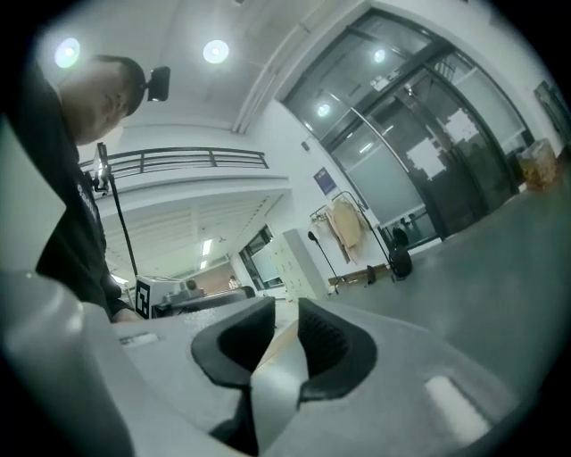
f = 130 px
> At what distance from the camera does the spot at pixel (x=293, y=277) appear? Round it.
~3.0 m.
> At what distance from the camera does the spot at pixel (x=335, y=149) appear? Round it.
~2.4 m.
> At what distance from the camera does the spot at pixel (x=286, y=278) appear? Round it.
~3.2 m.
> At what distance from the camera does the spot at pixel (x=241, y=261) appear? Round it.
~6.5 m.
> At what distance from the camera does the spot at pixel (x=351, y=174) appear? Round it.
~2.3 m.
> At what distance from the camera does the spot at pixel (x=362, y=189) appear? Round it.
~2.2 m.
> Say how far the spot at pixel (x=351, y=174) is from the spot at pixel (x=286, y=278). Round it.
~2.7 m.
